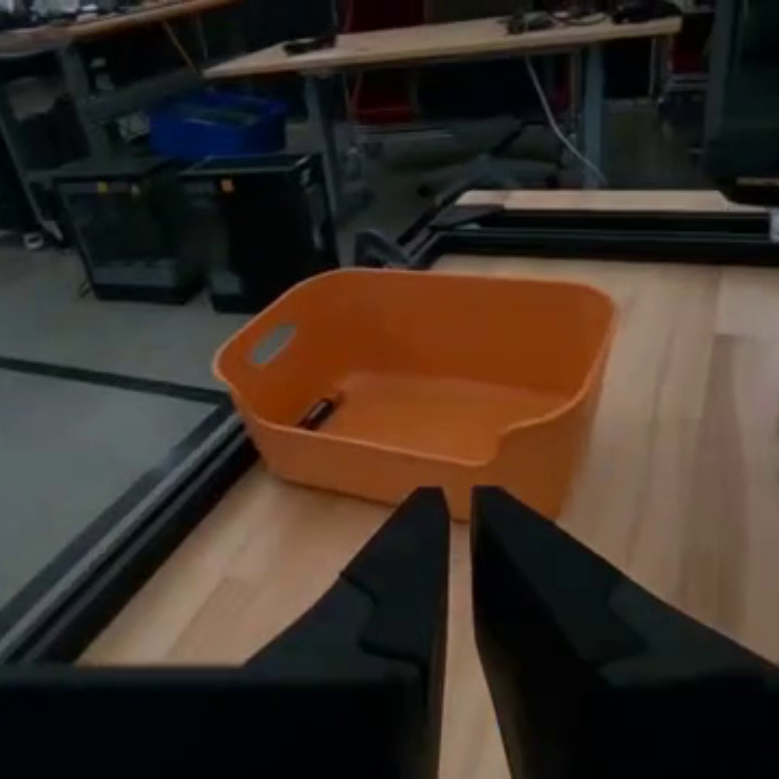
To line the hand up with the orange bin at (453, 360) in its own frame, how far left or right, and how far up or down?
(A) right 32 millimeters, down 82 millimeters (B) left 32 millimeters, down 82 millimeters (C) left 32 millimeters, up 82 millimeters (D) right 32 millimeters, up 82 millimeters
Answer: (A) right 32 millimeters, down 82 millimeters
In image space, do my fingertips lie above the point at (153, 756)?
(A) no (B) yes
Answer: (B) yes
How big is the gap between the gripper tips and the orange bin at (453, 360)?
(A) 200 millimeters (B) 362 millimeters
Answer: (B) 362 millimeters
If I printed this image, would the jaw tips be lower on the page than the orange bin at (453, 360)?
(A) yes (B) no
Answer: (A) yes
